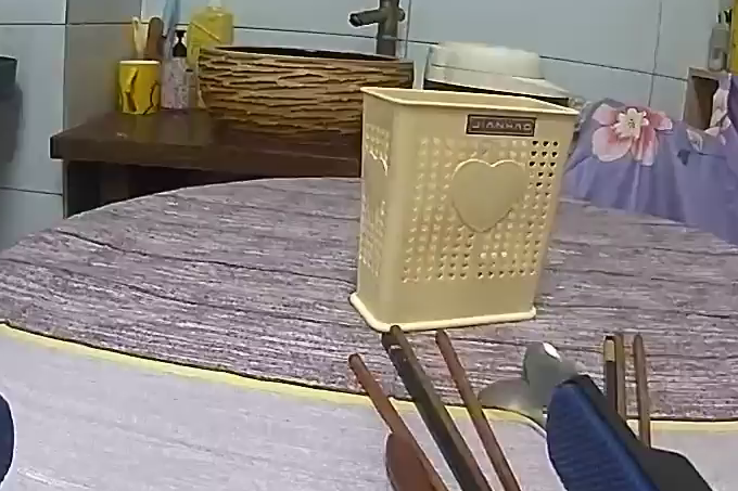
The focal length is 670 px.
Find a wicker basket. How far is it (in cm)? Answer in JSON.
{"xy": [268, 88], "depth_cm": 102.9}
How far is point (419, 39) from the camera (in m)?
1.397
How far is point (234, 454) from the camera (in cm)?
29.7
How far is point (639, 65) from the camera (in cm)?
135.3
